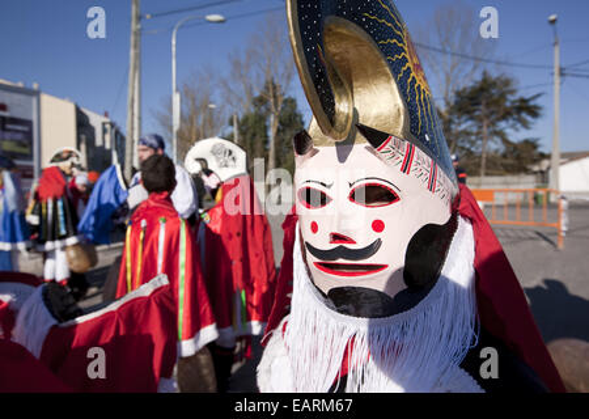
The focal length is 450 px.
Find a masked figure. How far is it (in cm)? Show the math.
Location: (234, 253)
Endpoints: (224, 140), (224, 389)
Apparent size = 389 - 140 = 249 px
Physical size ≈ 172.3 cm
Depth = focal length × physical size / apparent size = 450 × 172.3 / 249 = 311.4 cm
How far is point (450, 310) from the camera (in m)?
1.395
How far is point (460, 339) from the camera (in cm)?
137.8
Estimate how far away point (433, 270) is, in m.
1.412
